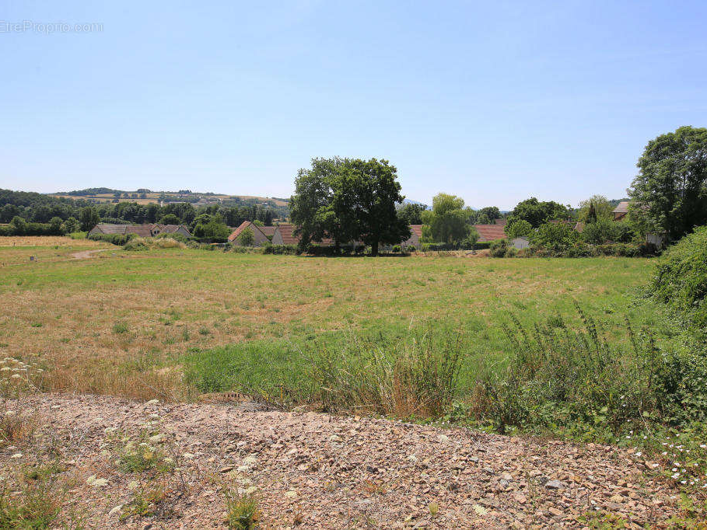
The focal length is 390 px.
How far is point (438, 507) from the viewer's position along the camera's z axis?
10.5 feet

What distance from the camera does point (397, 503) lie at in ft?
10.9

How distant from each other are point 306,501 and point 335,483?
0.34 metres

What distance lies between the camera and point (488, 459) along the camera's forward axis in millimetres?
3888

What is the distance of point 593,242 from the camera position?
39.0m

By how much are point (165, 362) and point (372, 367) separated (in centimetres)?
546

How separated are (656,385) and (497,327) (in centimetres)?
586

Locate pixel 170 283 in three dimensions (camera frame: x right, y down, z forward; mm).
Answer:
(-10876, 1091, 23670)

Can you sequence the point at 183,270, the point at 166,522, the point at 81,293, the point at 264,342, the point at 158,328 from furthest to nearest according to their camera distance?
1. the point at 183,270
2. the point at 81,293
3. the point at 158,328
4. the point at 264,342
5. the point at 166,522

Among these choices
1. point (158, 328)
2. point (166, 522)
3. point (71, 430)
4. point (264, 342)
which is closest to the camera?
point (166, 522)

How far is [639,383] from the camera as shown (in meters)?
5.13

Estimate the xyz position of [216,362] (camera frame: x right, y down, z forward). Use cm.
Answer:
(-304, 217, 880)

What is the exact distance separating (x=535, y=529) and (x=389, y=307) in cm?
1270

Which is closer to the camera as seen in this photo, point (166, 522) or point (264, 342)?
point (166, 522)

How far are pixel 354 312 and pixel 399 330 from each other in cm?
390

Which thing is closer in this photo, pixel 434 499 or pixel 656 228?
pixel 434 499

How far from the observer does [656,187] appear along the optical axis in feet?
109

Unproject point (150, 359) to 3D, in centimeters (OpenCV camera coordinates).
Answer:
(-473, 221, 929)

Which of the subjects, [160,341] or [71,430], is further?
[160,341]

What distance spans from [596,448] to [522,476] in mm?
1232

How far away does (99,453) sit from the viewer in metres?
4.27

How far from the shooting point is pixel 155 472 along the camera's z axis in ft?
12.7

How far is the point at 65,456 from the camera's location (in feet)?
13.8
